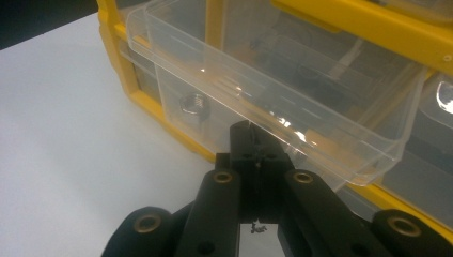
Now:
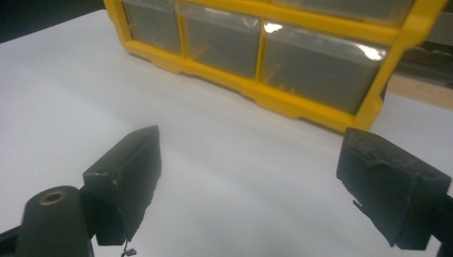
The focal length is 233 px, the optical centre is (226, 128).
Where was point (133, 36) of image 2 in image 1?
[139, 86]
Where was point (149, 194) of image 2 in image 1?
on the gripper
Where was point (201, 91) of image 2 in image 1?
hidden
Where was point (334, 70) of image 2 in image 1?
out of view
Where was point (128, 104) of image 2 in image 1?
[129, 202]
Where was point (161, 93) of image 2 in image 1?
[171, 186]
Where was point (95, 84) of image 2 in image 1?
[90, 155]
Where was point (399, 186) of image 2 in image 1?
on the gripper
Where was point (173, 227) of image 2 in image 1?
out of view
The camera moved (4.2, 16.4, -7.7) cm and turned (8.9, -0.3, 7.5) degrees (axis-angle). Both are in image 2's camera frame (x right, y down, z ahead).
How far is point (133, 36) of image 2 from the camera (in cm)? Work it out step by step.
Same point in image 1: (139, 86)
Lens distortion: small
With the camera's turn undone = (139, 86) rotated by (-8.9, 0.3, -7.5) degrees = (139, 134)
Parallax in y = 134 - 36 = 98 px
Pixels from centre = 134 - 128 = 6 px
Depth = (focal length * move down - pixels from centre * move ahead) / parallax = (233 * 16.4 - 6 * (-7.7)) / 98 = (3821.2 - (-46.2)) / 98 = 3867.4 / 98 = 39.5 cm
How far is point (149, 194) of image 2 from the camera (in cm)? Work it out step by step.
Same point in image 1: it moves with the camera, so can't triangulate
Depth: about 8.3 cm
